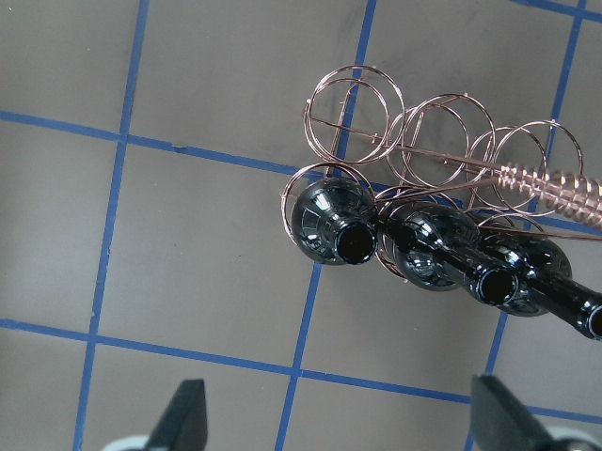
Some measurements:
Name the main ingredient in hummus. Chickpeas
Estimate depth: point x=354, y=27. 47.9cm
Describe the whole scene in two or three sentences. A copper-coloured wire rack made of rings stands on a grey tiled surface with blue lines between the tiles. Three dark, glossy bottles rest in its lower rings, while other rings are empty. Dark gripper parts show at the bottom edge of the view.
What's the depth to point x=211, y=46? 47.6cm
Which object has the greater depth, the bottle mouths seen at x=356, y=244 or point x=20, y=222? point x=20, y=222
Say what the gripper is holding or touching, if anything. Nothing
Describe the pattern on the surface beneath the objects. It has a grid of blue lines dividing plain grey tiles.
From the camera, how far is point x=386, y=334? 52.7cm
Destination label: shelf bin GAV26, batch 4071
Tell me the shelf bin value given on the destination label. The shelf bin value is GAV26.
